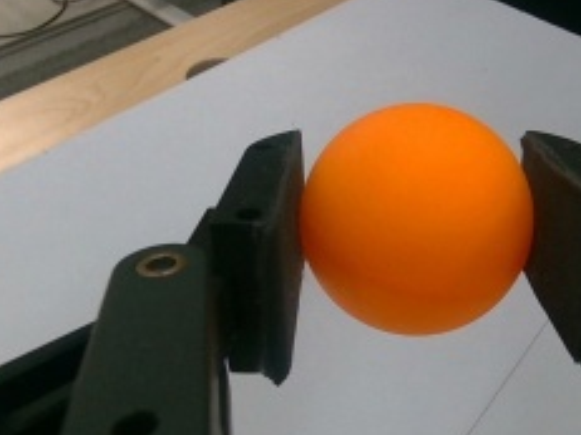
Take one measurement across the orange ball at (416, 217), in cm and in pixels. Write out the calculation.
Real span ≈ 4.5 cm
Endpoints: (416, 104), (416, 333)
Apparent span = 333 - 104 = 229 px
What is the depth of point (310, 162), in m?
0.349
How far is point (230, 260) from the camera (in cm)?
8.2
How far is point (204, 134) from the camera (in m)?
0.360
